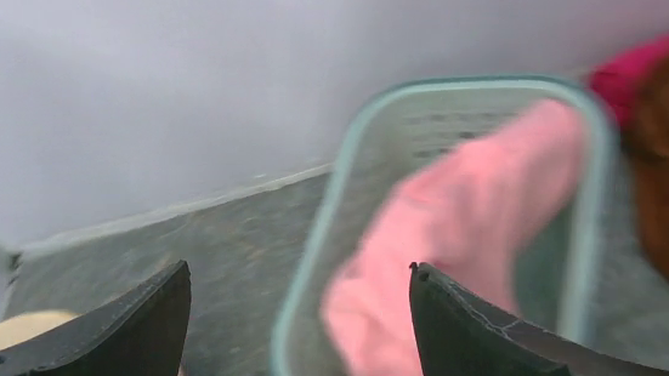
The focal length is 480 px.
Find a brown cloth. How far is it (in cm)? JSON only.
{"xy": [659, 137], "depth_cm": 42.8}
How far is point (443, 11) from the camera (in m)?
0.453
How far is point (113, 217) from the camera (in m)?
0.764
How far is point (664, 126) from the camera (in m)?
0.419
